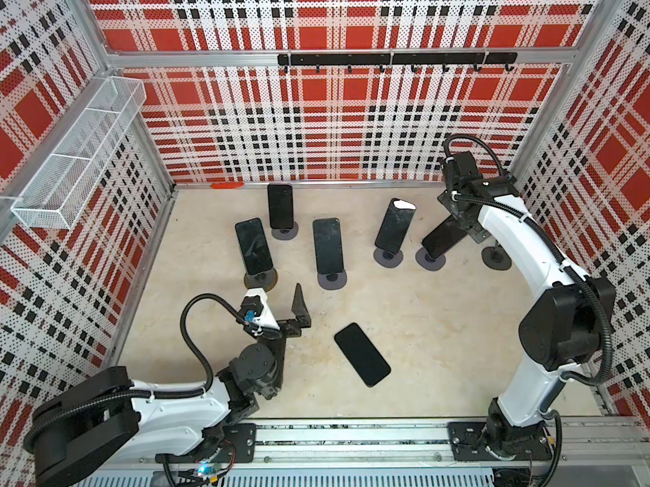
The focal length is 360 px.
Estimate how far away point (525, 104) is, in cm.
104.5
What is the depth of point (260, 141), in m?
1.156
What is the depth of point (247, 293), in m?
0.662
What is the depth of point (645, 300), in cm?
75.0
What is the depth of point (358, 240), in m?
1.093
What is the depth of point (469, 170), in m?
0.688
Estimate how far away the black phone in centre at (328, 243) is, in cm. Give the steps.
Real size: about 13.7 cm
Endpoints: (325, 217), (330, 269)
Size in pixels = sqrt((330 - 325)^2 + (269 - 217)^2) = 52 px
Distance from the camera = focal length * real size / size in pixels = 360 * 13.7 / 52 = 94.8 cm
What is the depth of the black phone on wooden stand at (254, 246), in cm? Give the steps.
Real size: about 14.2 cm
Endpoints: (247, 219), (260, 272)
Size in pixels = sqrt((260 - 247)^2 + (272 - 219)^2) = 55 px
Distance from the camera = focal length * real size / size in pixels = 360 * 14.2 / 55 = 92.9 cm
